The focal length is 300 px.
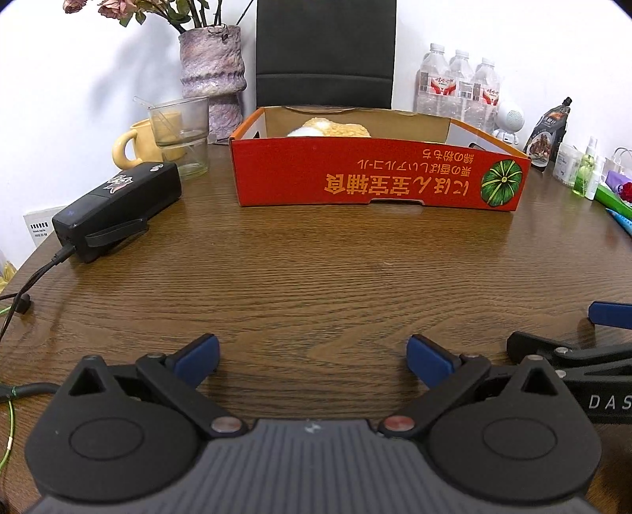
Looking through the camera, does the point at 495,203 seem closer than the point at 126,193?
No

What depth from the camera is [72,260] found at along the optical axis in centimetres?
22.3

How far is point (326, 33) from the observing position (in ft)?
1.35

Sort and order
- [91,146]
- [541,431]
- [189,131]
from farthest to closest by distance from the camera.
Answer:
[91,146]
[189,131]
[541,431]

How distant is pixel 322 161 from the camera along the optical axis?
0.26 m

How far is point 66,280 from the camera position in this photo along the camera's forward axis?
0.20 m

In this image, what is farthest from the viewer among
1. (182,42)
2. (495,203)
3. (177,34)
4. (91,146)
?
(91,146)

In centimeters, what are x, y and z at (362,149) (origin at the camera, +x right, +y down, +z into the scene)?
(4.4, -10.7, 25.5)

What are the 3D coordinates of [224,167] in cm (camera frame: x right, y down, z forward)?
(-12.9, -14.0, 39.3)

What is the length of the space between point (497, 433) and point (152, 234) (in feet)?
0.96

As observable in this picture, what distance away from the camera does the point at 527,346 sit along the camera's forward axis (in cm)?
12.7

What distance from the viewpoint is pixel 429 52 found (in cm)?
50.6

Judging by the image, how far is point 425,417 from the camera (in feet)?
0.20

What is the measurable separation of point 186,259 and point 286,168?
123 millimetres

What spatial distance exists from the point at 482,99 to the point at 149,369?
0.75 meters

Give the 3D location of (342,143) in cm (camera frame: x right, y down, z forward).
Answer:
(2.5, -11.0, 25.1)

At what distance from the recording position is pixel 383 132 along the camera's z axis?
1.493 feet

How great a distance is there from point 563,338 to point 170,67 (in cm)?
82.3

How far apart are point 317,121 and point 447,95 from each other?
1.226 ft

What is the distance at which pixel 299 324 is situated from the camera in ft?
0.57

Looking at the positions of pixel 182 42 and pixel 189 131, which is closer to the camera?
pixel 189 131

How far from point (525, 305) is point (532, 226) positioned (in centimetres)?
16.0

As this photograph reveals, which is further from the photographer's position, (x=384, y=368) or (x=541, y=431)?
(x=384, y=368)
